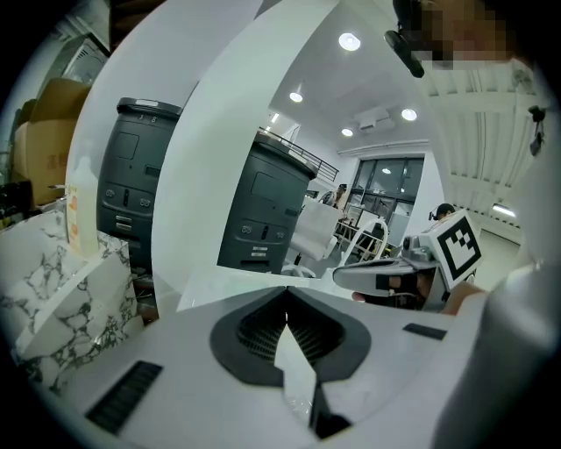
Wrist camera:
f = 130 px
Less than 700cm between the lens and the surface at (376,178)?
Yes.
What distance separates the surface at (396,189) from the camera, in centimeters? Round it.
Approximately 415cm.
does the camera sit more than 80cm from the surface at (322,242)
Yes.
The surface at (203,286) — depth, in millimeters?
Approximately 295mm.
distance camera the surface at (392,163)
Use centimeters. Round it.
Approximately 442cm.
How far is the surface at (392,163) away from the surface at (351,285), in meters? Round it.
Approximately 6.80m.
